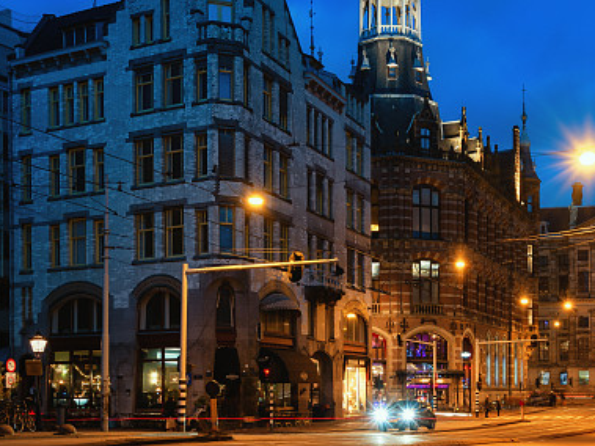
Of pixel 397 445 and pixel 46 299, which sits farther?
pixel 46 299

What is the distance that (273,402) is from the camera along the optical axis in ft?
171

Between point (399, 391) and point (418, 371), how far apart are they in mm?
6023

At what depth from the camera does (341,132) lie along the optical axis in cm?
6206

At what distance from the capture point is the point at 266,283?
51292 mm

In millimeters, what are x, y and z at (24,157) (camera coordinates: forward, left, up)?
(56149, 13353, 3232)

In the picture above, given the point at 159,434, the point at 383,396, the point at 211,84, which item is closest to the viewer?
the point at 159,434

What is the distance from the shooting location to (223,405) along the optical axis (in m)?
49.0

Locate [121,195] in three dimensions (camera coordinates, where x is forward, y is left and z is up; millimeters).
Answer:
(51866, 7977, 1276)

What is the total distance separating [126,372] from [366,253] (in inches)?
738

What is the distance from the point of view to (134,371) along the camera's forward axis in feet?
166

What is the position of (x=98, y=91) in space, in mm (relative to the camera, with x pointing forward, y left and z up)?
(53585, 9385, 6214)

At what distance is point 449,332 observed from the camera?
77.1 m

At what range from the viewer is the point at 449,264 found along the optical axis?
3047 inches

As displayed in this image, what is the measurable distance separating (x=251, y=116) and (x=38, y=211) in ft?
39.2

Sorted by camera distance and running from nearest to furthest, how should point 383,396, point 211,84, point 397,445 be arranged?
point 397,445 < point 211,84 < point 383,396

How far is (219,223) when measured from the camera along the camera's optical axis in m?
49.1

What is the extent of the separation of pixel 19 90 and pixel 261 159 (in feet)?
44.4

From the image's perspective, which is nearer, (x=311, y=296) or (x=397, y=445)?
(x=397, y=445)

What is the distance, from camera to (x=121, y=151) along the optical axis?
172ft

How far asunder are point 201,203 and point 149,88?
658 centimetres

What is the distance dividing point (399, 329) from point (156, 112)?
98.0ft

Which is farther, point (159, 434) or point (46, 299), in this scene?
point (46, 299)
